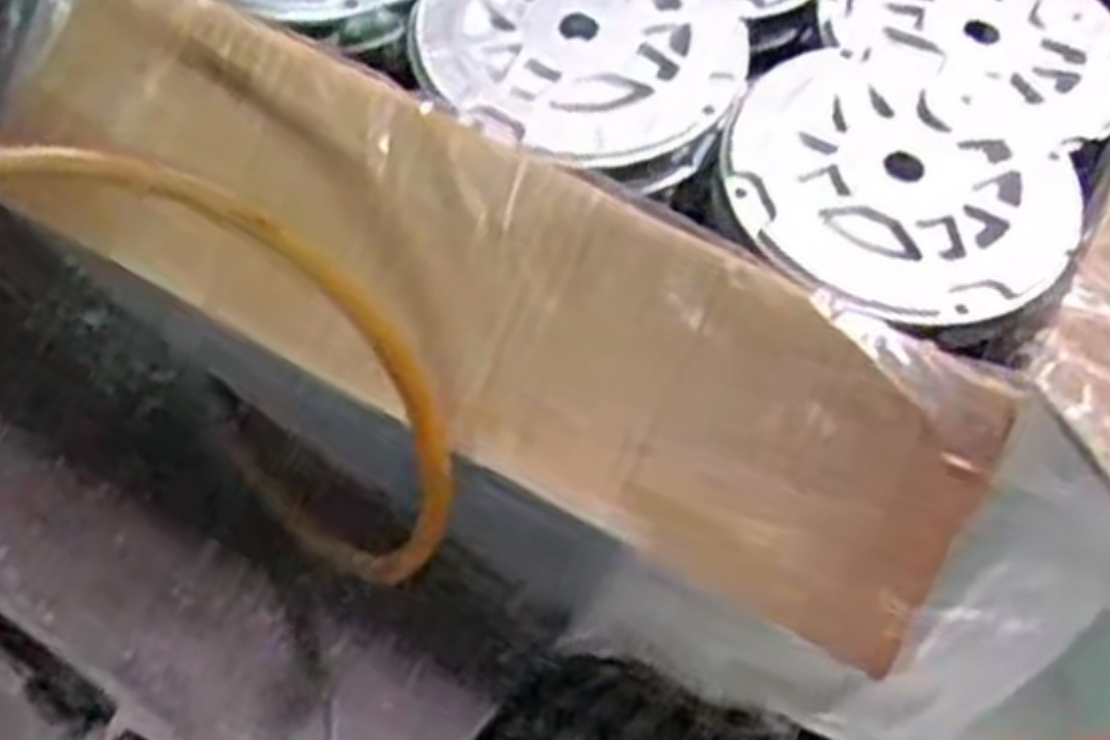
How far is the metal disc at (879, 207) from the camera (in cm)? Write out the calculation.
Opposite edges: (742, 97), (1057, 282)
True size ≈ 14.3 cm
Apparent size = √((1057 - 742)² + (282 - 97)²) = 365 px
Focal length ≈ 1530 px
Depth = focal length × true size / apparent size = 1530 × 14.3 / 365 = 59.9 cm
